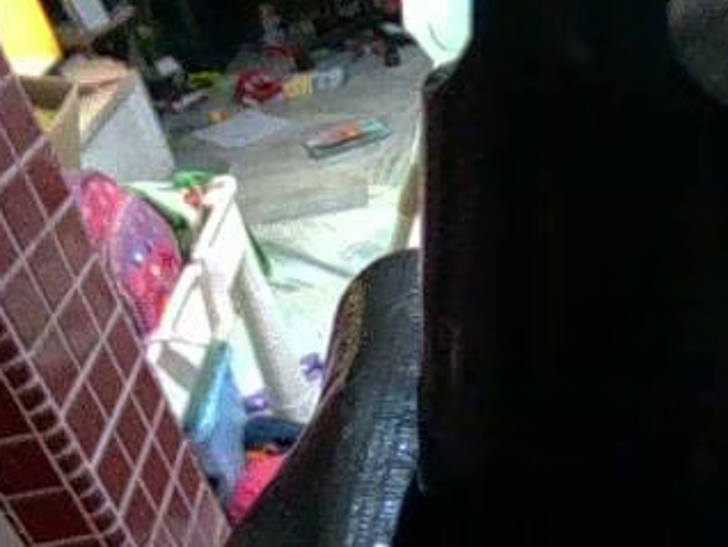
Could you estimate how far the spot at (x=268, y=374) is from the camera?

Seen from the camera, the spot at (x=268, y=374) lies at a depth of 1330 mm.

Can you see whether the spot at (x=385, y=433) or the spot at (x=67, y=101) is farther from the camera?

Between the spot at (x=385, y=433) and the spot at (x=67, y=101), the more distant from the lens is the spot at (x=67, y=101).

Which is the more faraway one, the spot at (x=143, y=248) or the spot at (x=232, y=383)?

Of the spot at (x=143, y=248) and the spot at (x=232, y=383), the one farther from the camera is the spot at (x=232, y=383).

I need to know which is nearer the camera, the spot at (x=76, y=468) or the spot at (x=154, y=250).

Of the spot at (x=76, y=468) and the spot at (x=154, y=250), the lower depth value goes to the spot at (x=76, y=468).

